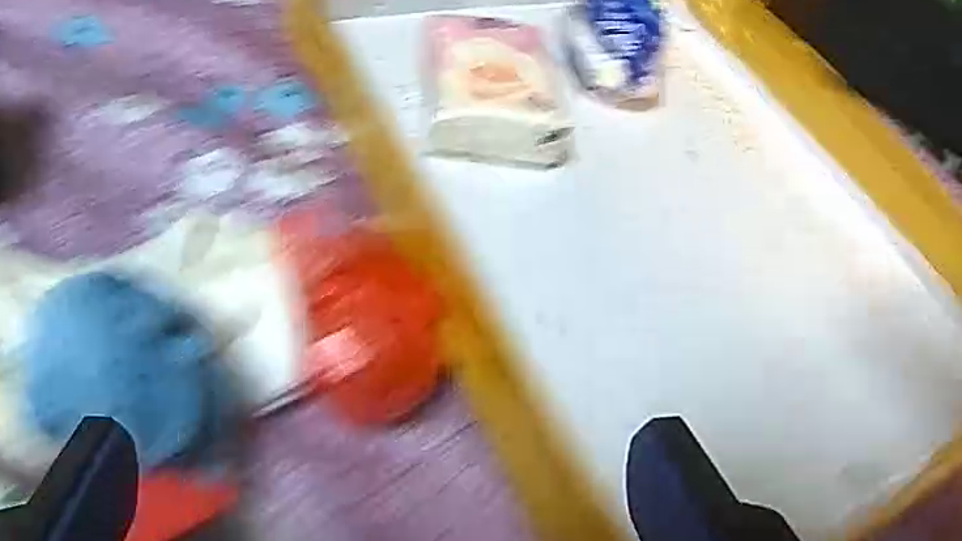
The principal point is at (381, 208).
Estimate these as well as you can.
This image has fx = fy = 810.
Give the position of the pink tissue pack in the camera frame (x right, y up, z forward), in m.
[0.046, 0.048, 0.315]
What is the camera-relative position of the blue plush toy, in m, with the axes x right, y up, z forward?
[-0.062, -0.032, 0.175]
Where in 3D space is the blue-white packet, relative to the camera? Use the camera axes x right, y up, z forward and give the answer in m.
[0.109, 0.082, 0.361]
